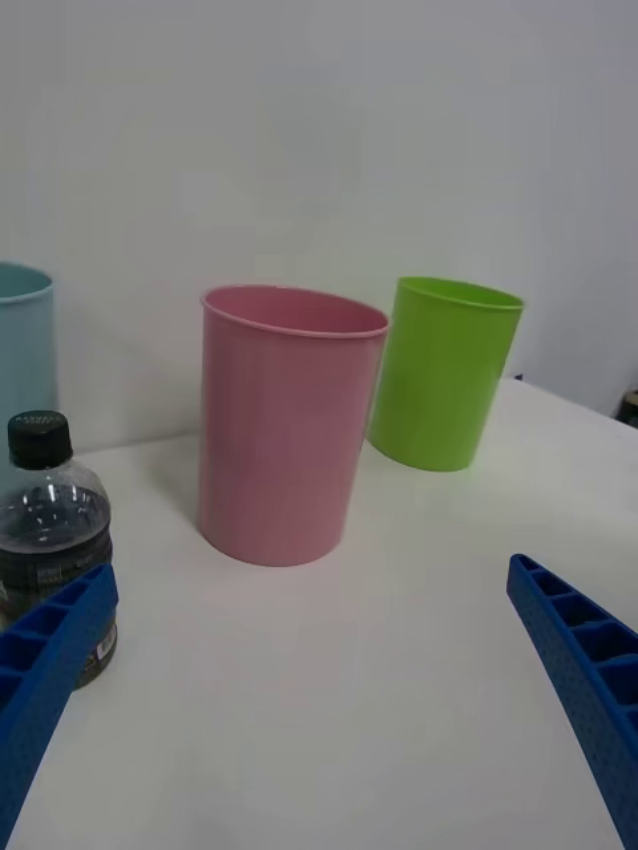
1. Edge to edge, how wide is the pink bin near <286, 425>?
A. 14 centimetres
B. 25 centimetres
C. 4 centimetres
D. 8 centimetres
A
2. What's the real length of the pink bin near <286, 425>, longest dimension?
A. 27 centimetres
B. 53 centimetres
A
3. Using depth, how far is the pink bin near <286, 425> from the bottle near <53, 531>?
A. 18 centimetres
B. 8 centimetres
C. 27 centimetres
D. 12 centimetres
A
